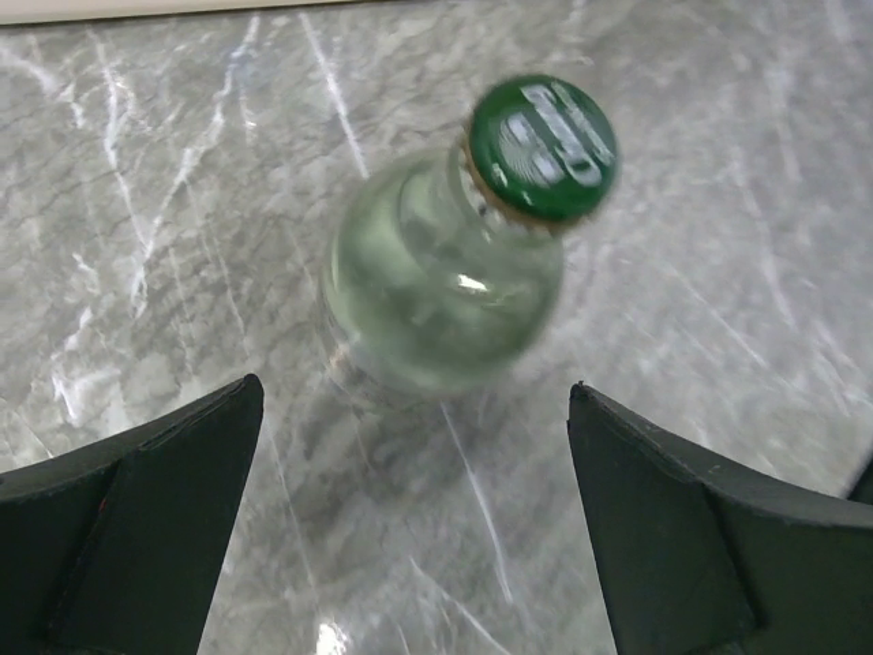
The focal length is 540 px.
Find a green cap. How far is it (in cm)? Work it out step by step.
Location: (540, 142)
Edges: (482, 99), (605, 195)
Size in pixels = sqrt((605 - 482)^2 + (195 - 99)^2) = 156 px
Actual size: about 2.5 cm
Distance from the camera = focal length * actual size / size in pixels = 540 * 2.5 / 156 = 8.7 cm
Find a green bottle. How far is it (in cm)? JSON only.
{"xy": [444, 269], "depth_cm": 10.9}
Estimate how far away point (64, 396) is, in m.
0.207
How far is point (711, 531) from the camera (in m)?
0.072
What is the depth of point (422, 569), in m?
0.226
